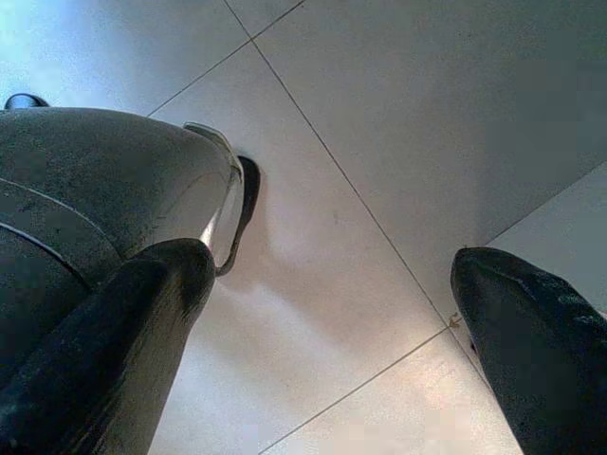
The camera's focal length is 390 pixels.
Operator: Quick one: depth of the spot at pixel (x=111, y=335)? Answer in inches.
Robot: 2.4 inches
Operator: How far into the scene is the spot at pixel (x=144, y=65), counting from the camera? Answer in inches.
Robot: 22.0 inches
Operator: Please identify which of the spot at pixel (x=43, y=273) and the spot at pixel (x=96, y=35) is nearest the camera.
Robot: The spot at pixel (x=43, y=273)
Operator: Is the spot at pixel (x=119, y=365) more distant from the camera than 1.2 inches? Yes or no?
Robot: Yes
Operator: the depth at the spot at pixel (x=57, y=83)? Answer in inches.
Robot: 22.1 inches
